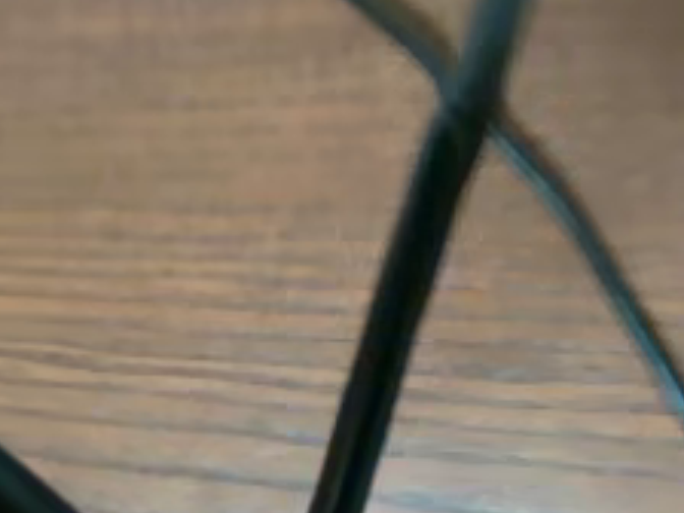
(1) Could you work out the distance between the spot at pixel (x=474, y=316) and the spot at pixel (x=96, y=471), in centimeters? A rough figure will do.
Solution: The distance is about 11 cm.
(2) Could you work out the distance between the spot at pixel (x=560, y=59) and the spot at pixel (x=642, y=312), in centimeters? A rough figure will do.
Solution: The distance is about 6 cm.
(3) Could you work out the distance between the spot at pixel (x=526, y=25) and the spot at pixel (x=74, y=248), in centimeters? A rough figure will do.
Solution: The distance is about 13 cm.
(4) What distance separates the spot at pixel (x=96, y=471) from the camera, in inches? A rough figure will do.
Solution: Roughly 10 in.
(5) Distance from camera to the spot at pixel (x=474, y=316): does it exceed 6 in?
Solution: Yes.
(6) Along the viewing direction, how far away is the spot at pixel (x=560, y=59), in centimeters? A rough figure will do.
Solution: Its depth is about 24 cm.
